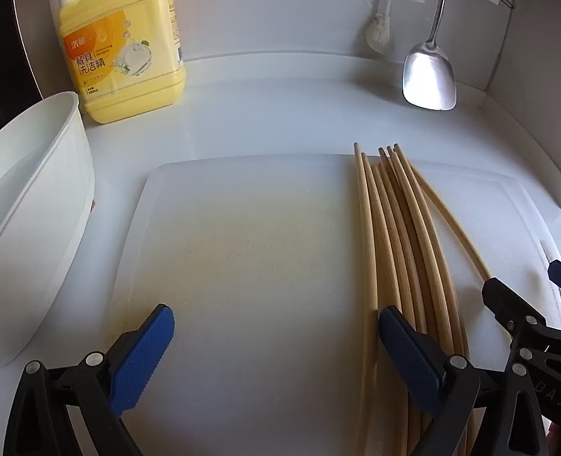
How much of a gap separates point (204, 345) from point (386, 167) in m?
0.166

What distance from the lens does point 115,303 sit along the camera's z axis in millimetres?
114

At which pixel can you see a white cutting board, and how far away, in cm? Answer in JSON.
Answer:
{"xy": [255, 249], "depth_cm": 13.7}

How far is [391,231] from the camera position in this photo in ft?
0.458

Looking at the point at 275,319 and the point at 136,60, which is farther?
the point at 136,60

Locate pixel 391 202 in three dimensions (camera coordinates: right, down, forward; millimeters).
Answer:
(73, -17, 154)

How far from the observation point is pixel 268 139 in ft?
0.705

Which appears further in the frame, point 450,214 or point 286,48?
point 286,48

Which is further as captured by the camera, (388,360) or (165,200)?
(165,200)

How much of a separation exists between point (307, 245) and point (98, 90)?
29.1 centimetres

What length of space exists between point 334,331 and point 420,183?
13.0 centimetres

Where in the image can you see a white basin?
(20, 228)

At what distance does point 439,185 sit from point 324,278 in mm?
131

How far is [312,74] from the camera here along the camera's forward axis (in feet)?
1.022

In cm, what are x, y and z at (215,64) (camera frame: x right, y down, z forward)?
(-8.7, -22.3, 28.5)

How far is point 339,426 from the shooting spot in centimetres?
8.4

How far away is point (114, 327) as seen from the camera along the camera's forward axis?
107 millimetres

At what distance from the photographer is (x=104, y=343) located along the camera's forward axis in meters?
0.108

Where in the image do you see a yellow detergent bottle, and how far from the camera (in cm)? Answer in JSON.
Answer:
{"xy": [123, 43], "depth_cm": 17.3}

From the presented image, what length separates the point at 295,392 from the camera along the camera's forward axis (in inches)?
3.71
